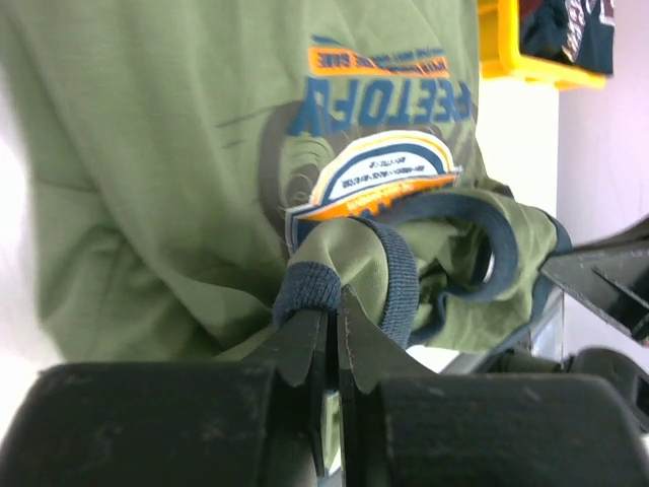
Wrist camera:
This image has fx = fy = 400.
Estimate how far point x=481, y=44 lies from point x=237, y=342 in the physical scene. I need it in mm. Roughly 304 millimetres in a straight line.
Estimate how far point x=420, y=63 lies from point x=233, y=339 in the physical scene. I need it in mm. Roughly 198 millimetres in a straight line.
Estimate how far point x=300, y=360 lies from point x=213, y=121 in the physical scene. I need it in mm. Roughly 114 millimetres in a straight line.
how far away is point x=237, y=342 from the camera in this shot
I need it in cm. About 17.1 centimetres.
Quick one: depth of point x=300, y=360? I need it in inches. I'd say 3.2 inches.
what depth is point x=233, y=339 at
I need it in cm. About 17.0 centimetres from the camera.
